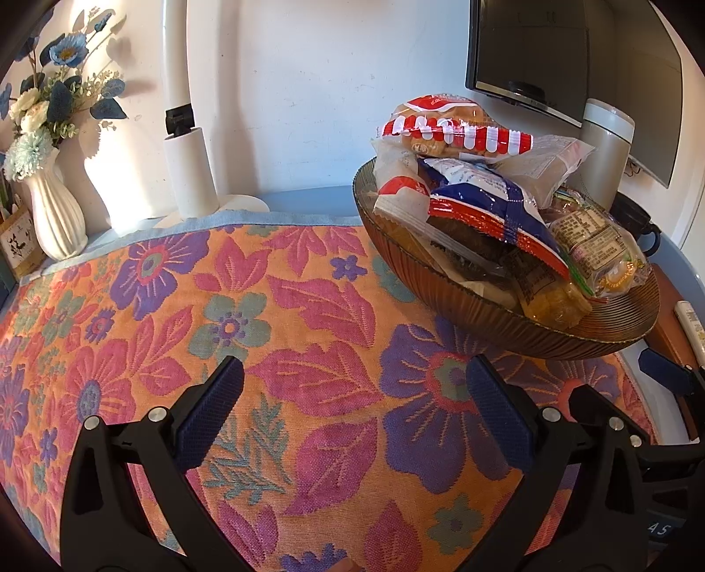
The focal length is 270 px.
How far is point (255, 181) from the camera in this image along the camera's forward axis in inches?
13.39

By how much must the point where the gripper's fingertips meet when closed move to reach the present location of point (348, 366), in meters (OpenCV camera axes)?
(-0.002, 0.015, 0.025)

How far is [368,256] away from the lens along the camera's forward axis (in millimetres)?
231

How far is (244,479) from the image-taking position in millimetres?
101

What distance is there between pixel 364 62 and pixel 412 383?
0.354 metres

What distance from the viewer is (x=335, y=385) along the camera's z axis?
0.146 metres

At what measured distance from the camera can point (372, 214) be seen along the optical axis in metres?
0.143

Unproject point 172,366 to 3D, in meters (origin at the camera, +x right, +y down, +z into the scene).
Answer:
(-0.120, 0.056, 0.146)

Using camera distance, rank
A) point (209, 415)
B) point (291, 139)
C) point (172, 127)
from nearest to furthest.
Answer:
point (209, 415) < point (172, 127) < point (291, 139)

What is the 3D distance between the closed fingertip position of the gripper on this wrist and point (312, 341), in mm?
45

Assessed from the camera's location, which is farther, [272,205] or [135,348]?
[272,205]

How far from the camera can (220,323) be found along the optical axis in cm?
17.5

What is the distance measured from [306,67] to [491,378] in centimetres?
35.7

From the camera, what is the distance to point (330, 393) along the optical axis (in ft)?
0.466

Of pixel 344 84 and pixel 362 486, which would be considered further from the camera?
pixel 344 84

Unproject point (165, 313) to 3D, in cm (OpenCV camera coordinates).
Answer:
(-14.7, 2.4, 17.5)

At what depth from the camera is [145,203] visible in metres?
0.307

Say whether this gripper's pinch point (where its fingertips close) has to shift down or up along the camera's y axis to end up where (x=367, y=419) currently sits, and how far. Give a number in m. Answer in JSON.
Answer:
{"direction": "down", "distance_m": 0.038}

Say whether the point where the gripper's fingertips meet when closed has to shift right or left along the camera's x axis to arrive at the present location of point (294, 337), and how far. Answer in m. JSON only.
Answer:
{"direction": "left", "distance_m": 0.037}

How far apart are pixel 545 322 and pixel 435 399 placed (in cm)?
8.2

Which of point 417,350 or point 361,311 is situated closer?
point 417,350

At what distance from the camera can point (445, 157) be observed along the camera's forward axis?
0.552 ft

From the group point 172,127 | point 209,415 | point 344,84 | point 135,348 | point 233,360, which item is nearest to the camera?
point 209,415

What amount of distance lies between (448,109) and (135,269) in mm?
299

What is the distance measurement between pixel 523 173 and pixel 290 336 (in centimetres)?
20.7

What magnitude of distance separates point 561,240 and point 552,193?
4.3 cm

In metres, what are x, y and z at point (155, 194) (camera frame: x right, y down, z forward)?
(-0.287, -0.130, 0.304)
